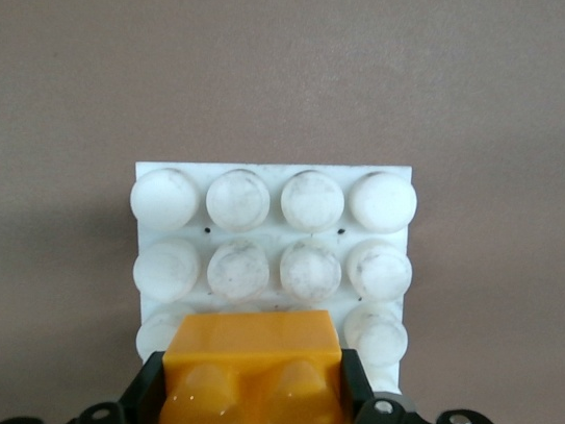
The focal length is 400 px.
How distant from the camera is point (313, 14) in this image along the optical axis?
0.182 m

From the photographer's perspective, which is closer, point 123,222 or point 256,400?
point 256,400

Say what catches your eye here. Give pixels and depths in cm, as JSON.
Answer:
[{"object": "yellow block", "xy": [255, 378], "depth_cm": 13.9}]

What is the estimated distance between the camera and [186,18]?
0.592 ft

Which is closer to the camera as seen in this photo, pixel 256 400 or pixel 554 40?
pixel 256 400

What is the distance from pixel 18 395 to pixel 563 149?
0.974 ft

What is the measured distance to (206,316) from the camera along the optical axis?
169 mm

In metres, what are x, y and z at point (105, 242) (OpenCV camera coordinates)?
(-0.085, 0.015, 0.193)

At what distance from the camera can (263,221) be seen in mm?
186

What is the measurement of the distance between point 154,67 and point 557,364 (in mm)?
250

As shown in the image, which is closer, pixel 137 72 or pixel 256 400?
pixel 256 400

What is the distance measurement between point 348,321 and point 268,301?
38 mm

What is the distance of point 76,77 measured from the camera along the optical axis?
182 mm

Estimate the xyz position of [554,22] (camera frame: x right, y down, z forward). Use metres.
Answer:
(0.126, -0.088, 0.186)

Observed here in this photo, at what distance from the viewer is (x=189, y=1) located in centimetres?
18.0

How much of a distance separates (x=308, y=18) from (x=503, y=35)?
0.091 meters

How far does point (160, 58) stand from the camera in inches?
7.19

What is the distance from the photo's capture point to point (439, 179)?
19.4cm
